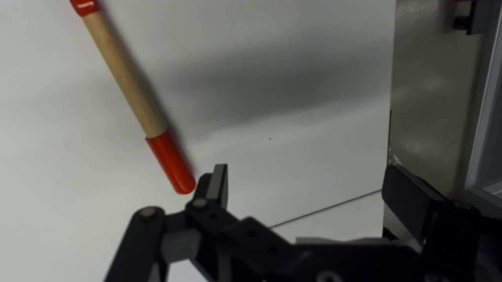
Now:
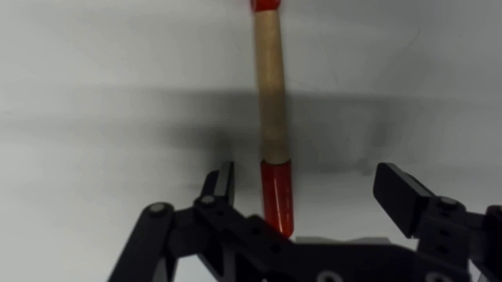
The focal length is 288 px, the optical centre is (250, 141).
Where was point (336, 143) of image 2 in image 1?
[210, 104]
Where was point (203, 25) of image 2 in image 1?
[44, 41]
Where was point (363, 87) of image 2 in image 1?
[214, 51]
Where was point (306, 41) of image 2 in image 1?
[143, 27]
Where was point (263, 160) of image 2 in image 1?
[146, 137]
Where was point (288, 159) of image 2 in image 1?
[166, 129]
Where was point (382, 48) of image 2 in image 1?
[217, 12]
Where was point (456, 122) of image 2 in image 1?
[313, 56]
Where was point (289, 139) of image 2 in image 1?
[166, 113]
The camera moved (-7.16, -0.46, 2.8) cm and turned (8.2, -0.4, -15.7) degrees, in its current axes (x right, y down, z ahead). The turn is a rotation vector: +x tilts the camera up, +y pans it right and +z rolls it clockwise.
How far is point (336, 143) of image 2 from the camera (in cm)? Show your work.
Same point in image 1: (210, 104)
Lens distortion: small
Without the rotation = (210, 104) rotated by (-8.2, 0.4, 15.7) degrees = (218, 136)
Disparity in x = 218 − 336 = -118 px
Pixels from centre = 218 − 250 = -32 px
Depth = (focal length × move right − pixels from centre × move ahead) ÷ disparity = (288 × (-7.16) − (-32) × 2.8) ÷ (-118) = (-2062.08 − (-89.6)) ÷ (-118) = -1972.48 ÷ (-118) = 16.7 cm
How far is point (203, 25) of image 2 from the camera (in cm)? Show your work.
Same point in image 1: (44, 41)
Lens distortion: small
Without the rotation = (44, 41) rotated by (-8.2, 0.4, 15.7) degrees = (85, 37)
Disparity in x = 85 − 203 = -118 px
Pixels from centre = 85 − 250 = -165 px
Depth = (focal length × move right − pixels from centre × move ahead) ÷ disparity = (288 × (-7.16) − (-165) × 2.8) ÷ (-118) = (-2062.08 − (-462)) ÷ (-118) = -1600.08 ÷ (-118) = 13.6 cm
